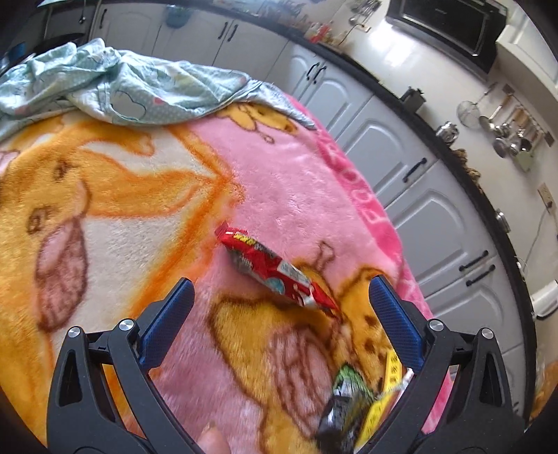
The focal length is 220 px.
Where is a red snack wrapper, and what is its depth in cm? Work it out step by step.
Location: (276, 271)
Opposite edges: (266, 286), (285, 260)
Size in pixels = √((285 − 266)² + (286 − 260)²) = 32 px
Physical size ≈ 2.4 cm
Distance = focal length × physical size ÷ size in pixels = 220 × 2.4 ÷ 32 = 16.5 cm
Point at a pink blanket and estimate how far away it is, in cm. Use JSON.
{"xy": [296, 189], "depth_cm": 24.7}
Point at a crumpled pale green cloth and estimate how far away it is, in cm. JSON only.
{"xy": [133, 87], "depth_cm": 16.7}
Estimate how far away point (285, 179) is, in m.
0.248
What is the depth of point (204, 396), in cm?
9.0
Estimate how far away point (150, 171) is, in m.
0.161
